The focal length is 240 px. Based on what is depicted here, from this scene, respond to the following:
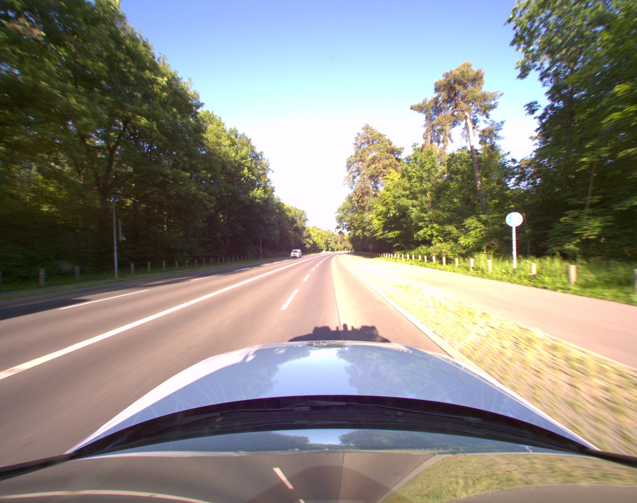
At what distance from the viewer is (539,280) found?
9.02 metres

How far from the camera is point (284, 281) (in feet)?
38.9

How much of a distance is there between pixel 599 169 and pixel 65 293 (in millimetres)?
24718

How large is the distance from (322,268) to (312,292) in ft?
37.3

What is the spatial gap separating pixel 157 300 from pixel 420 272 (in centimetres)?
1361

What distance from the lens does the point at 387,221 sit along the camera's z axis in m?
30.3

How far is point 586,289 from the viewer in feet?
23.6

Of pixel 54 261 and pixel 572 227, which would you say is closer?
pixel 572 227

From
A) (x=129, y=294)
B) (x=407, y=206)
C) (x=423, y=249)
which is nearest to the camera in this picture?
(x=129, y=294)

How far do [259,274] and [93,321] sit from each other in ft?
33.1

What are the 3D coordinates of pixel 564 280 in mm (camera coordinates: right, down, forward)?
(8355, 1031, 8232)

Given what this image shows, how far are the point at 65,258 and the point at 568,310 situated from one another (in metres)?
25.6

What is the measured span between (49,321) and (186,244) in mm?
21976

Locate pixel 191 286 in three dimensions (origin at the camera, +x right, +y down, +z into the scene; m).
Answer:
(-5.78, 1.55, 10.44)

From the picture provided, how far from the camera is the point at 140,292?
8951 mm

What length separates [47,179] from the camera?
10.5 meters

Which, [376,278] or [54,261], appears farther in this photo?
[54,261]

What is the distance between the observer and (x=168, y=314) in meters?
5.81

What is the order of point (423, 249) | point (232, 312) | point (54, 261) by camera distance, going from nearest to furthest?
point (232, 312), point (54, 261), point (423, 249)

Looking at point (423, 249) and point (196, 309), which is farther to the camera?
point (423, 249)

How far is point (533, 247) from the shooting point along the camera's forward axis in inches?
608

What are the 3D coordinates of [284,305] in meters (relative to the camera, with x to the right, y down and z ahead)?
(-1.07, 1.53, 6.67)

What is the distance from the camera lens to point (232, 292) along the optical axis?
8861 mm
